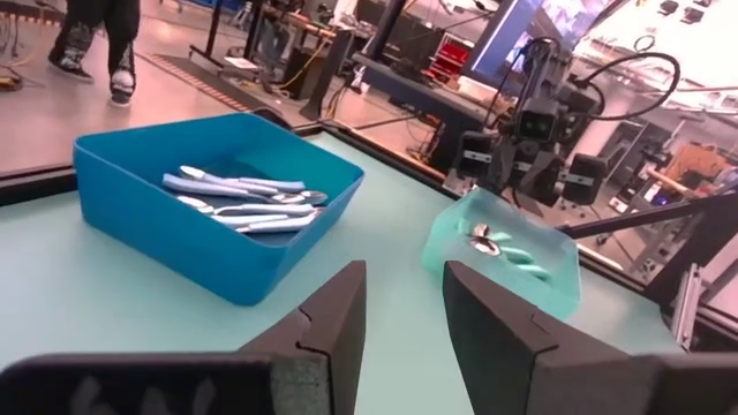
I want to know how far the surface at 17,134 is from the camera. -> 1.856 m
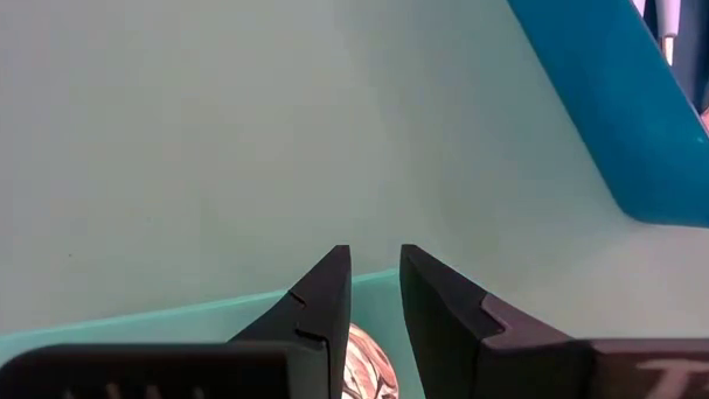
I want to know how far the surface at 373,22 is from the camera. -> 0.218 m
